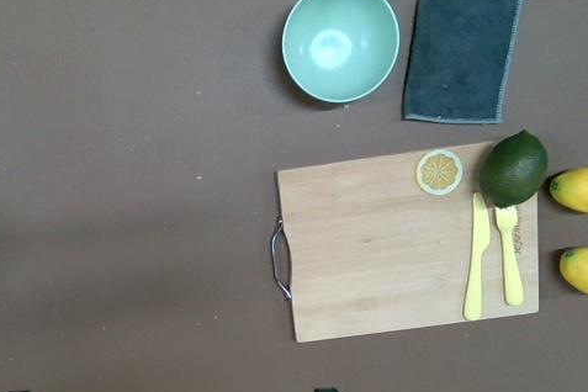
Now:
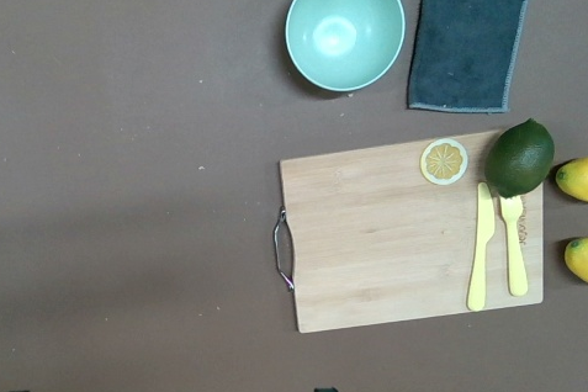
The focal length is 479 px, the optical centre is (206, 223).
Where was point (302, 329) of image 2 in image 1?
[299, 339]
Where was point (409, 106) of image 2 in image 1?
[405, 117]
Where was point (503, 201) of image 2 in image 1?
[498, 211]
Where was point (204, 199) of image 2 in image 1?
[201, 208]
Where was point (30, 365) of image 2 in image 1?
[27, 374]
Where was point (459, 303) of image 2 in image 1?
[455, 313]
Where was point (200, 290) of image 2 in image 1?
[198, 299]
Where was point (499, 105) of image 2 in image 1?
[493, 116]
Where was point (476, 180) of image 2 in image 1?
[471, 190]
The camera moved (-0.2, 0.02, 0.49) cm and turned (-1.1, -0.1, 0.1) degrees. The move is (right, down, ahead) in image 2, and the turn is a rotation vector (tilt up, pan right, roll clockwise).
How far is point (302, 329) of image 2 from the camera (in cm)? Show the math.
Match in image 1: (299, 339)
Lens distortion: small
Corrected for the turn = (299, 339) rotated by (1.1, 0.1, -0.1) degrees = (300, 329)
Shift in x = 300 − 302 = -2 px, too small to triangulate
Depth ≈ 65.4 cm
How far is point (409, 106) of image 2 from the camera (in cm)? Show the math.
Match in image 1: (405, 117)
Lens distortion: small
Corrected for the turn = (405, 117) rotated by (1.1, 0.1, -0.1) degrees = (407, 107)
Shift in x = 407 − 409 = -2 px, too small to triangulate
Depth ≈ 59.6 cm
